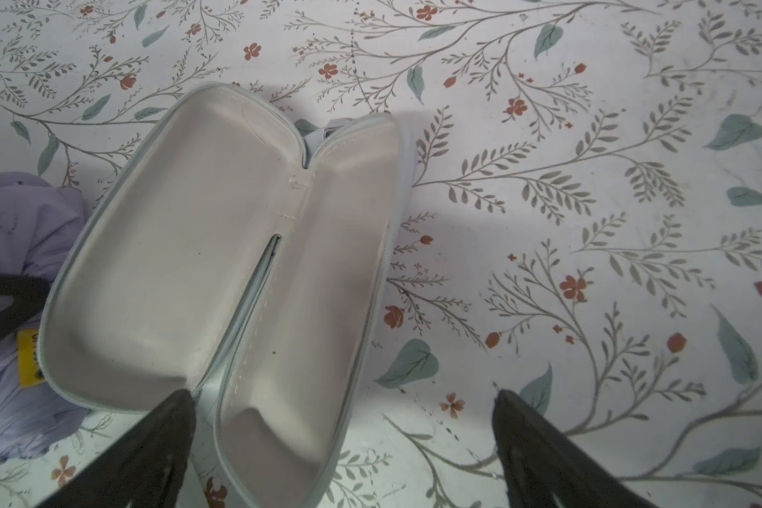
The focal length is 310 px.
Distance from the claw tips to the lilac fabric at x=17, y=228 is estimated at 22.0 centimetres.
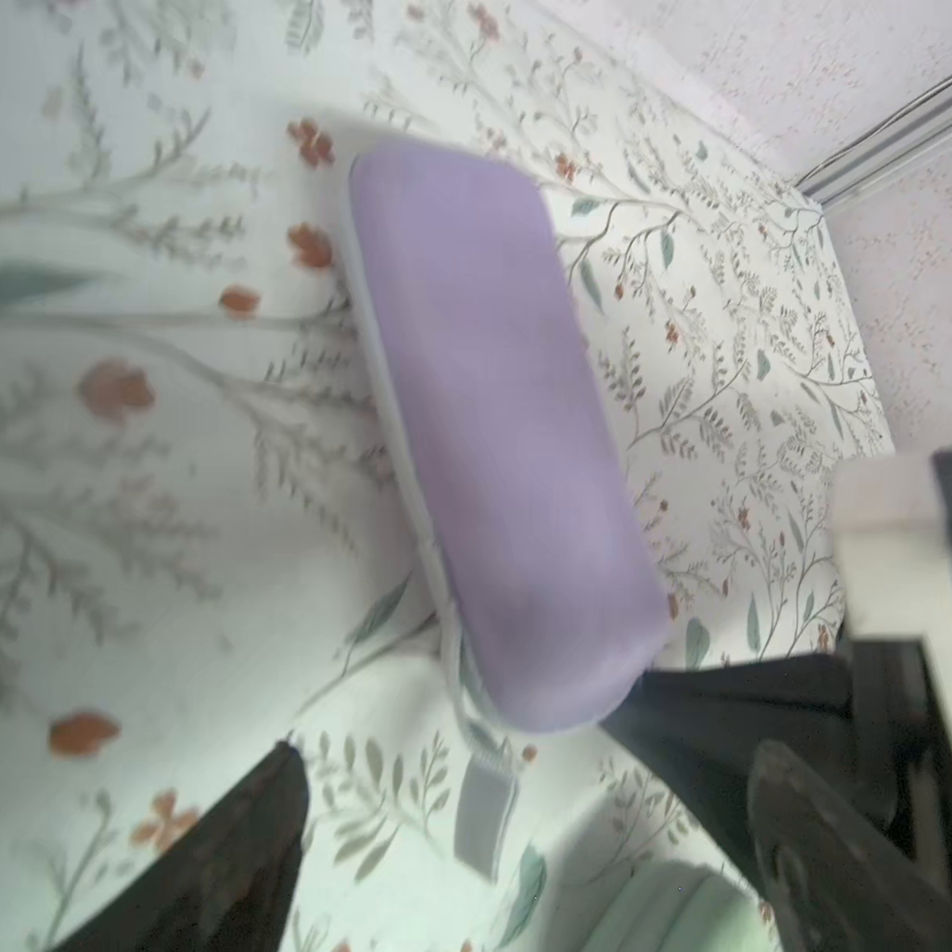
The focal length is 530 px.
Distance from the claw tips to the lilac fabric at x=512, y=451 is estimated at 8.4 centimetres.
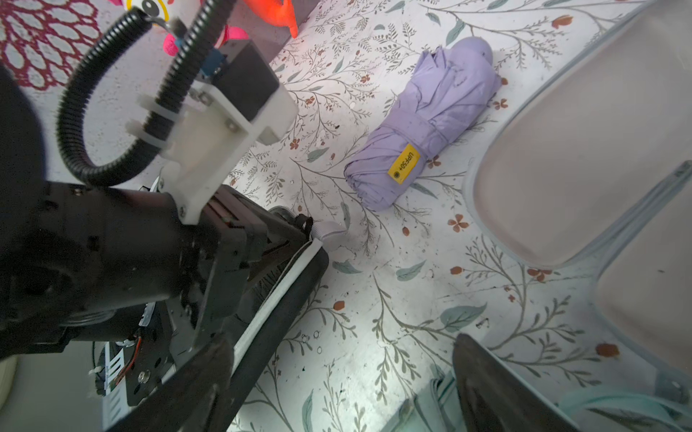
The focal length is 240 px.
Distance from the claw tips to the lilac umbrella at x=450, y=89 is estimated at 20.0 centimetres.
